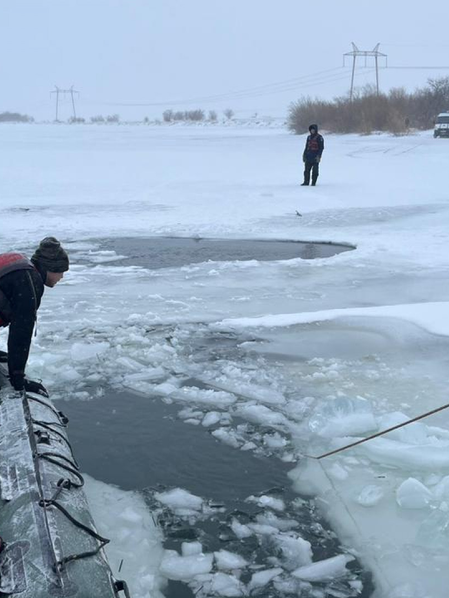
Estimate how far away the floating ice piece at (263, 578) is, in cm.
325.8
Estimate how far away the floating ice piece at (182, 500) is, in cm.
388.1
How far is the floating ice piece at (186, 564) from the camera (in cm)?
333.4
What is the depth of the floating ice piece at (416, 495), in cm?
378.9
